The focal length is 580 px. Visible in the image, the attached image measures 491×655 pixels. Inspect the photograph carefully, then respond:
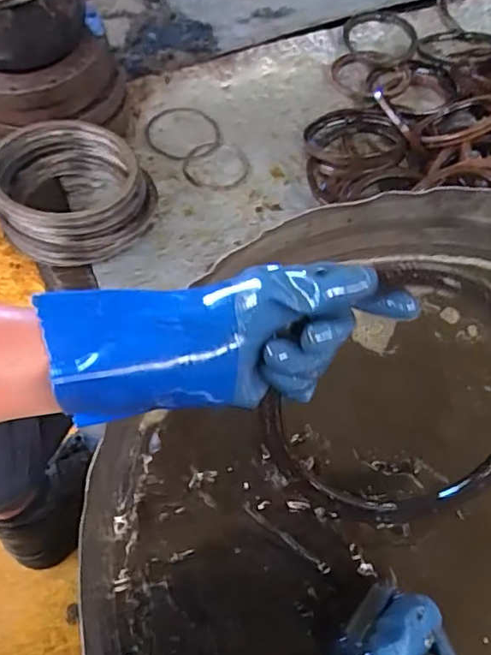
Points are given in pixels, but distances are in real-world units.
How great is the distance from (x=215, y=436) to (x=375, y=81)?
93.4cm

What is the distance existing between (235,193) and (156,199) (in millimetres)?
145

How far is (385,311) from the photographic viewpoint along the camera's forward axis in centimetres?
37.2

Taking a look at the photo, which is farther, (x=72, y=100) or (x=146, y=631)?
(x=72, y=100)

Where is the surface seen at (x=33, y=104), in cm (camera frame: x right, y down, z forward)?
(-31.0, -32.3, 93.2)

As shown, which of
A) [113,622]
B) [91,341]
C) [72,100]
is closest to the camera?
[91,341]

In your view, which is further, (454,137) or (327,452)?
(454,137)

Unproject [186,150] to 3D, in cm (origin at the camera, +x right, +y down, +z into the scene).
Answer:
(-10.0, -30.1, 106.3)

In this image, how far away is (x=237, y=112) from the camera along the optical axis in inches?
44.75

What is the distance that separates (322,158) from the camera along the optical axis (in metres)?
1.02

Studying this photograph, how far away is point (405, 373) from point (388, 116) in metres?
0.69

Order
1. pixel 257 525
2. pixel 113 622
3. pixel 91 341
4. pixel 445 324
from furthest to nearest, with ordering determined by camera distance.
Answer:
pixel 445 324 > pixel 257 525 > pixel 113 622 > pixel 91 341

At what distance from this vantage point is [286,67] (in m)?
1.18

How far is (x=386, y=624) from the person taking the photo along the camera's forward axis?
0.31 meters

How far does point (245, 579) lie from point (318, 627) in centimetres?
6.7

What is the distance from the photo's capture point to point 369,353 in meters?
0.55

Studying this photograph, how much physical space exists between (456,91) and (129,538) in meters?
1.06

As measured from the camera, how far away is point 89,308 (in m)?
0.35

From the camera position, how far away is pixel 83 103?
94.6 cm

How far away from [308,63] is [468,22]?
0.44m

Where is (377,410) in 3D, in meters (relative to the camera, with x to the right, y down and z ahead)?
(0.120, 0.076, 0.519)

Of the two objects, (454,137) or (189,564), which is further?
(454,137)

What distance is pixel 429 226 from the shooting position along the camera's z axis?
0.57 m
